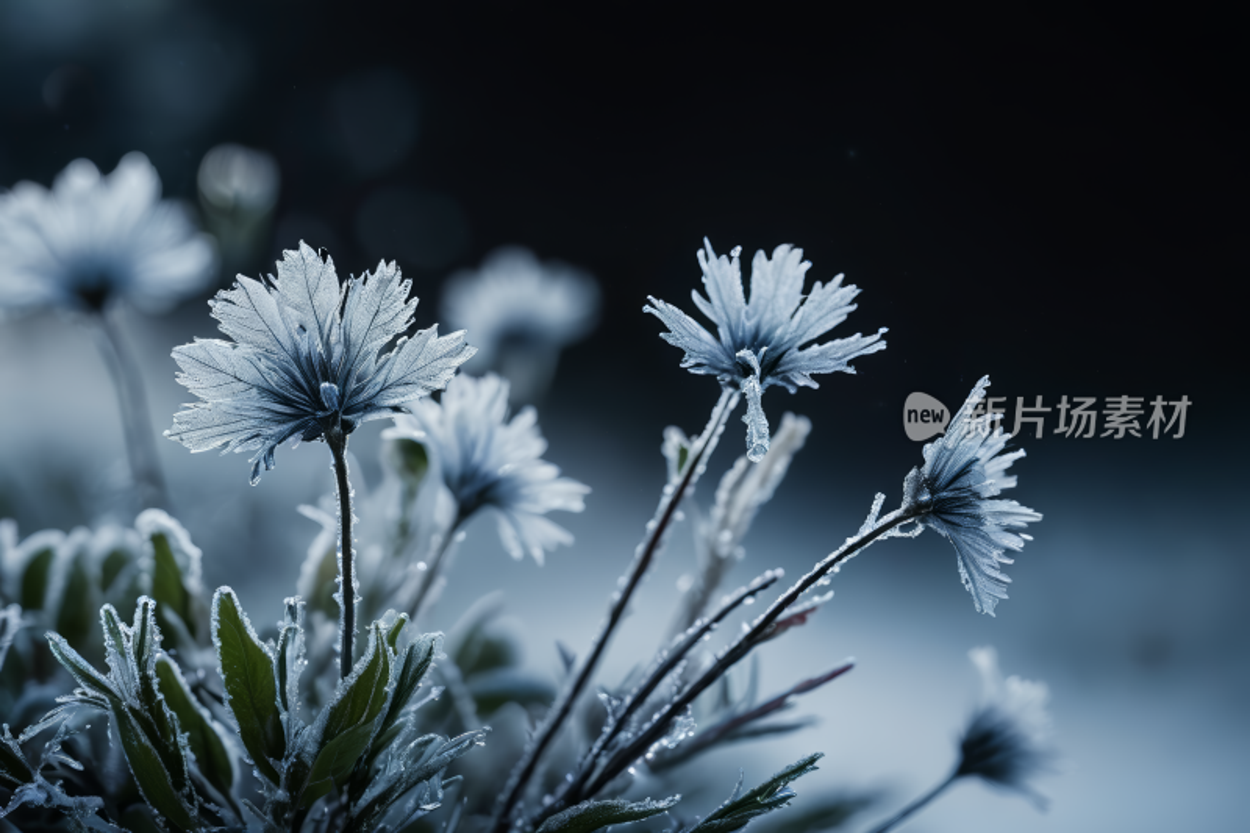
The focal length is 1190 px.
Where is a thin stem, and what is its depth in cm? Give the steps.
Location: (613, 613)
Edge pixels: (494, 832), (735, 391)
Size in the image = √((735 − 494)² + (832 − 391)²) = 503 px
Real size ≈ 7.0 cm
Distance from the camera = focal length × real size ÷ size in the image = 1190 × 7.0 ÷ 503 = 16.6 cm
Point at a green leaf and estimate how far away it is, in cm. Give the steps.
Location: (249, 683)
Edge pixels: (222, 588), (275, 783)
Size in the image = √((275 − 222)² + (783 − 588)²) = 202 px
Real size ≈ 2.5 cm
Distance from the camera = focal length × real size ÷ size in the image = 1190 × 2.5 ÷ 202 = 14.7 cm
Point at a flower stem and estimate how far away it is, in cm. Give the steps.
Location: (736, 654)
Edge pixels: (567, 804), (917, 510)
Size in the image = √((917 − 567)² + (804 − 510)²) = 457 px
Real size ≈ 6.1 cm
Distance from the camera = focal length × real size ÷ size in the image = 1190 × 6.1 ÷ 457 = 15.9 cm
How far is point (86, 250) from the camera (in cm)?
24.4
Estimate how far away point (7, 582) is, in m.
0.21
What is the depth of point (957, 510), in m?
0.14
